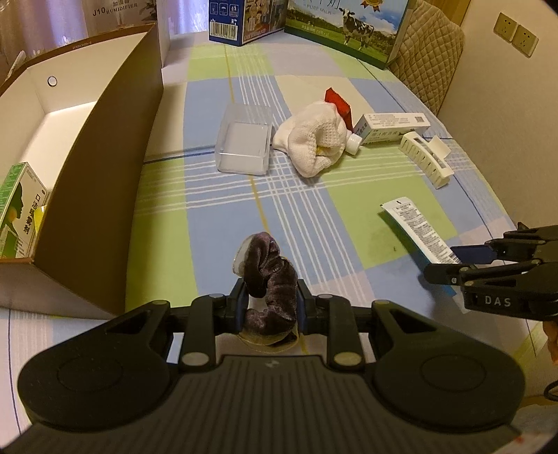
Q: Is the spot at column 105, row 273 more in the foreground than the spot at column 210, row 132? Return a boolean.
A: true
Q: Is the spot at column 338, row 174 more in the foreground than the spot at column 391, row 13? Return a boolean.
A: true
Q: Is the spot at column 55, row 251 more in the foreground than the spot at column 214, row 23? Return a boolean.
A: true
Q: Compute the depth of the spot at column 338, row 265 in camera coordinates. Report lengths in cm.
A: Around 22.0 cm.
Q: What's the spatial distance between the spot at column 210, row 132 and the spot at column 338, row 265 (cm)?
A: About 21.1 cm apart.
